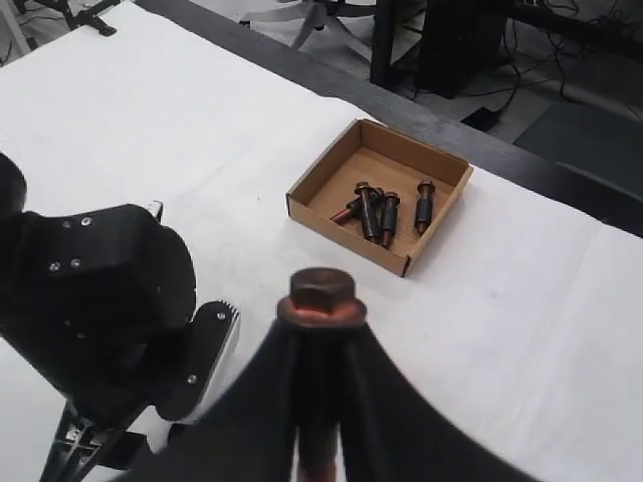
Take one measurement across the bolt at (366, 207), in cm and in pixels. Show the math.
Real span ~ 7.0 cm
Edges: (362, 181), (373, 242)
Span in pixels = sqrt((373 - 362)**2 + (242 - 181)**2) = 62 px
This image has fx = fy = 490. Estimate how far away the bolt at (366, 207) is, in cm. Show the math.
Depth = focal length * real span / span in pixels = 490 * 7.0 / 62 = 55.3 cm
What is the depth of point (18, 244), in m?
0.232
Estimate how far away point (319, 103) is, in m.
0.686
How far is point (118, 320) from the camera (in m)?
0.245
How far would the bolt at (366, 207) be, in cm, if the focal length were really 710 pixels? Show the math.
Depth = focal length * real span / span in pixels = 710 * 7.0 / 62 = 80.2 cm
